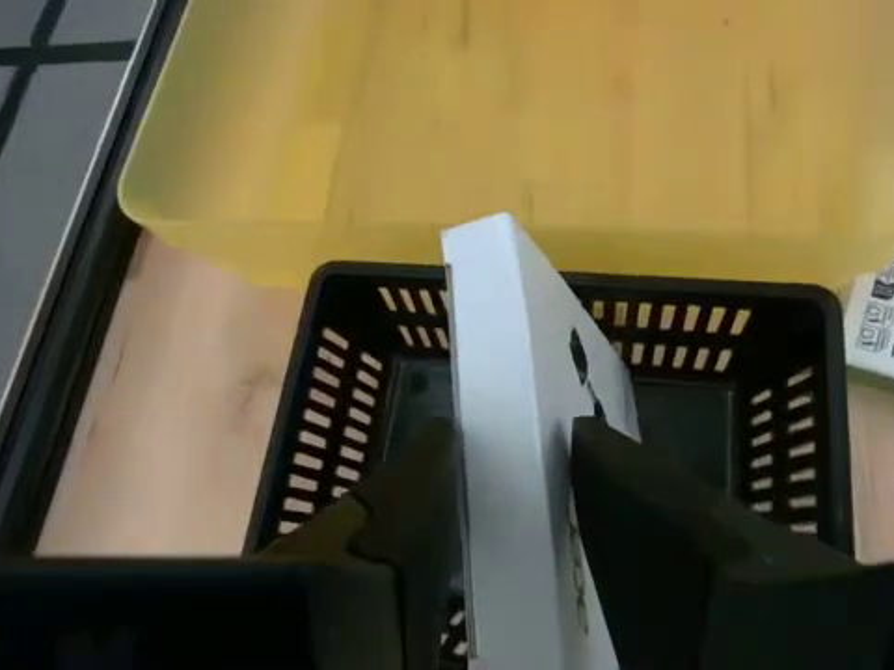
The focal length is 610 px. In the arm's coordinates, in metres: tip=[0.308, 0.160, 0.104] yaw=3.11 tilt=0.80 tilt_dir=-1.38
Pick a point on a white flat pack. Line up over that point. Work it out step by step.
White flat pack: at (507, 356)
Spot straight below the gripper: (520, 446)
Offset right in the picture ≈ 0.001 m
Offset up in the picture ≈ 0.011 m
Picture right, in the arm's axes = (cos(yaw), sin(yaw)) = (cos(3.11), sin(3.11)) = (-1.000, 0.032)
Picture up, in the arm's axes = (-sin(yaw), cos(yaw)) = (-0.032, -1.000)
Move = offset right * picture right + offset up * picture up = 0.001 * (-1.000, 0.032) + 0.011 * (-0.032, -1.000) = (-0.001, -0.011) m
Goal = tip + move = (0.308, 0.160) + (-0.001, -0.011) = (0.307, 0.149) m
Length of the move = sqrt((-0.001)^2 + (-0.011)^2) = 0.011 m
Lined up before the move (within 0.02 m)? 0.011 < 0.02, so yes
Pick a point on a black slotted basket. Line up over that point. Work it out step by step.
Black slotted basket: at (330, 401)
Spot straight below the gripper: (520, 446)
Offset right in the picture ≈ -0.074 m
Offset up in the picture ≈ 0.039 m
Picture right, in the arm's axes = (cos(yaw), sin(yaw)) = (cos(3.11), sin(3.11)) = (-1.000, 0.032)
Picture up, in the arm's axes = (-sin(yaw), cos(yaw)) = (-0.032, -1.000)
Move = offset right * picture right + offset up * picture up = -0.074 * (-1.000, 0.032) + 0.039 * (-0.032, -1.000) = (0.073, -0.041) m
Goal = tip + move = (0.308, 0.160) + (0.073, -0.041) = (0.381, 0.119) m
Length of the move = sqrt(0.073^2 + (-0.041)^2) = 0.084 m
Lined up before the move (within 0.02 m)? 0.084 >= 0.02, so no
